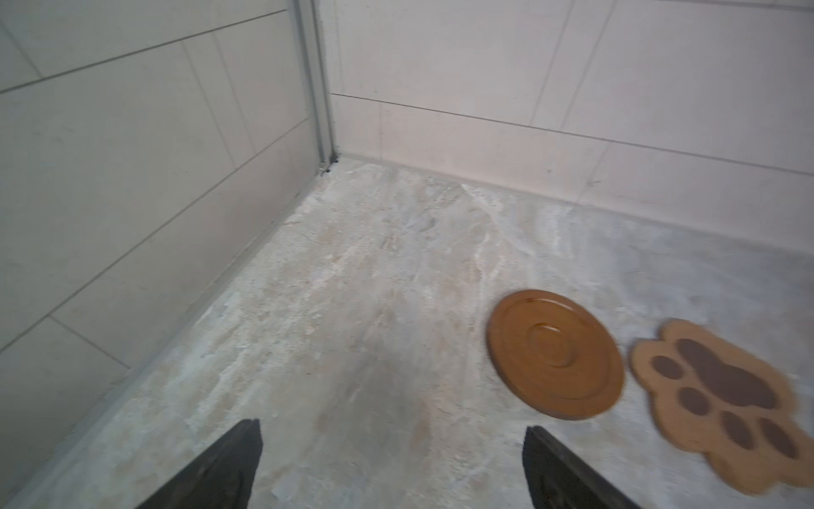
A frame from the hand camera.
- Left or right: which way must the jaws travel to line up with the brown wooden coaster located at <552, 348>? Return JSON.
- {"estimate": "right"}
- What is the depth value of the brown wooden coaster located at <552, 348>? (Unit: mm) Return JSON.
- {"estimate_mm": 248}
